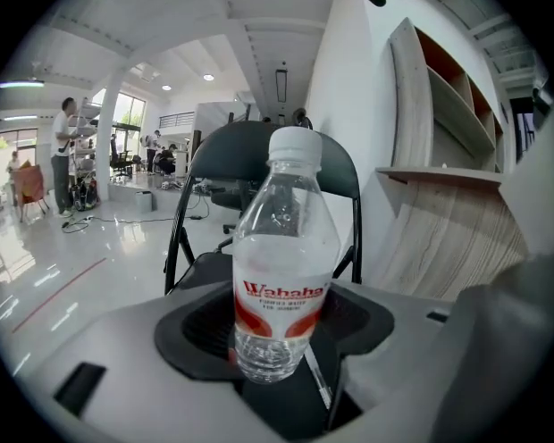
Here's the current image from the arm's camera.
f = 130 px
[request] Is the point at (266,130) less than 100 mm out from the lens? Answer yes or no.
[reply] no
[request] Let me know the depth of the point at (353,181).
[reply] 312 mm
[request] does the camera sit more than 400 mm from the point at (240,193)
Answer yes or no.
[reply] yes
[request] Which of the two, the point at (397,231) or the point at (248,341), is further from the camera?
[reply] the point at (397,231)
[request] I'd like to know how much farther the point at (233,113) is than the point at (210,122) from where the camera is.
[reply] 797 mm
